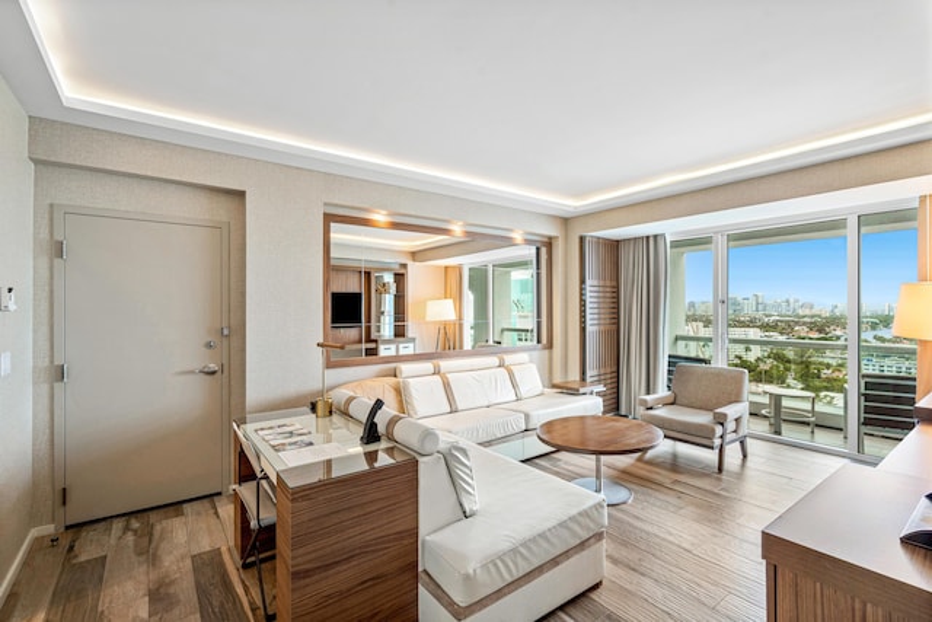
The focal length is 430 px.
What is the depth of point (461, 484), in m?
1.915
